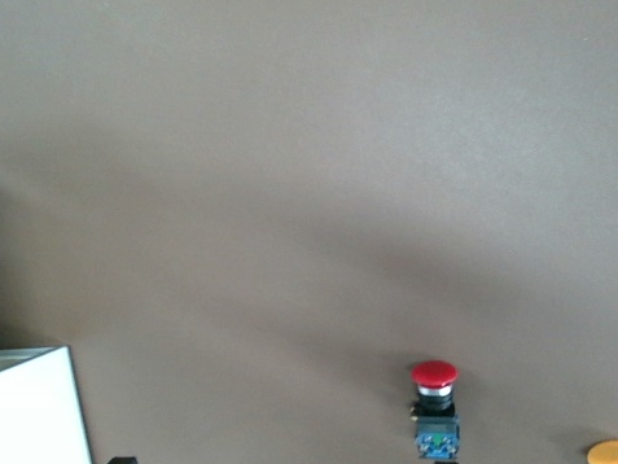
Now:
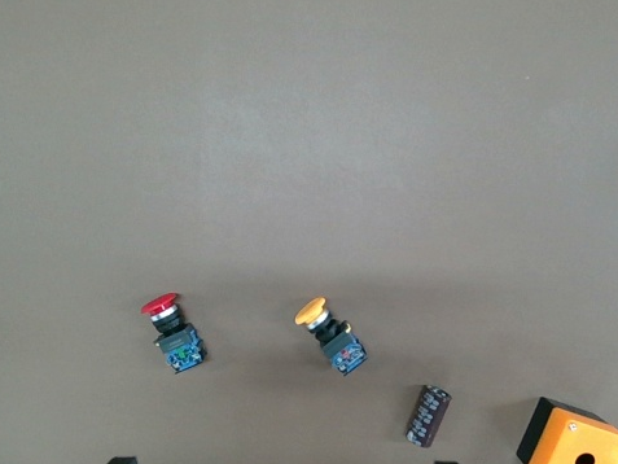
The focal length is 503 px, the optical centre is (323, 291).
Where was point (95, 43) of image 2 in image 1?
[494, 41]
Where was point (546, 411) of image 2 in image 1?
out of view
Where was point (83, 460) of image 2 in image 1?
out of view
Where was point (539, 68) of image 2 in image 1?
out of view
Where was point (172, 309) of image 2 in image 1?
[450, 388]
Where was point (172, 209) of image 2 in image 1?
[496, 271]
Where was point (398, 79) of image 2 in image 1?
out of view
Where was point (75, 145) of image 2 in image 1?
[414, 156]
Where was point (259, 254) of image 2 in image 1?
[577, 363]
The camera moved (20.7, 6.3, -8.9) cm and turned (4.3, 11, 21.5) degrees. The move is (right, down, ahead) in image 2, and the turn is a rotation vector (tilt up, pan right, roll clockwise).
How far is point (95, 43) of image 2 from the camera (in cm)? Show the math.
Match in image 1: (494, 41)
Lens distortion: small
Corrected for the turn = (494, 41) rotated by (-4.3, -11, -21.5) degrees = (301, 67)
Shift in x = 301 − 95 = 206 px
Pixels from centre = 301 − 323 = -22 px
Depth = (focal length × move right − pixels from centre × move ahead) / shift = (503 × 20.7 − (-22) × (-8.9)) / 206 = (10412.1 − 195.8) / 206 = 10216.3 / 206 = 49.6 cm
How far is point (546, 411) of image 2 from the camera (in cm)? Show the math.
Match in image 1: out of view, so can't triangulate
Estimated depth ≈ 54.4 cm
